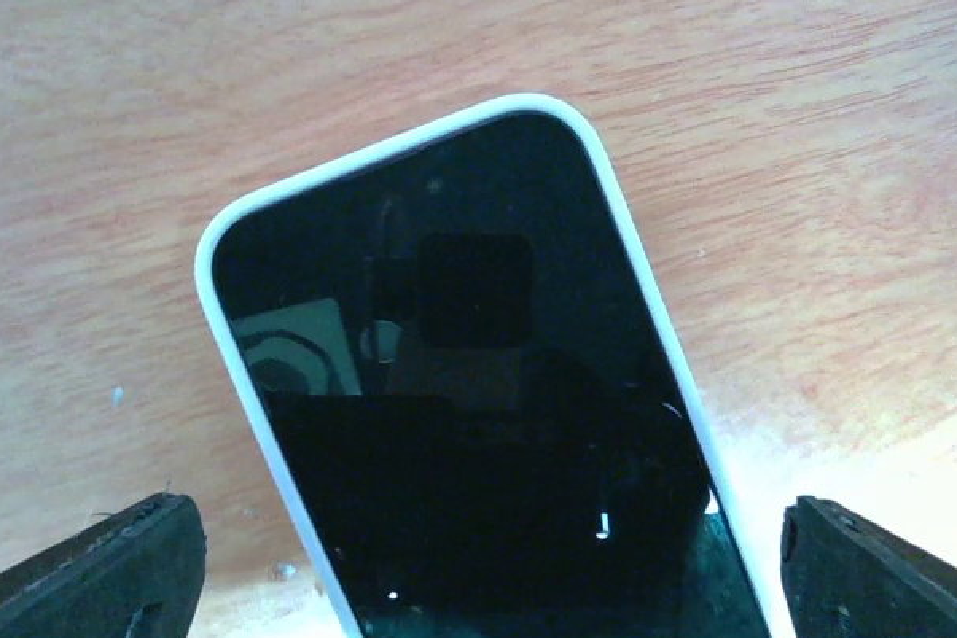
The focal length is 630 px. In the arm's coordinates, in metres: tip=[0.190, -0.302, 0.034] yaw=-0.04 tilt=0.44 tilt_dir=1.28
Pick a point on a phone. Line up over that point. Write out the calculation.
Phone: at (441, 326)
Where the gripper would land: (482, 500)
Error right in the picture: about -0.008 m
Error up in the picture: about 0.031 m
Picture right, in the arm's axes = (cos(yaw), sin(yaw)) = (cos(-0.04), sin(-0.04)) = (0.999, -0.040)
Picture up, in the arm's axes = (-sin(yaw), cos(yaw)) = (0.040, 0.999)
Move = error right * picture right + error up * picture up = -0.008 * (0.999, -0.040) + 0.031 * (0.040, 0.999) = (-0.007, 0.031) m
New position = tip + move = (0.190, -0.302) + (-0.007, 0.031) = (0.183, -0.271) m
Length of the move = sqrt((-0.007)^2 + 0.031^2) = 0.032 m
Lined up before moving (within 0.02 m)? 0.032 >= 0.02, so no
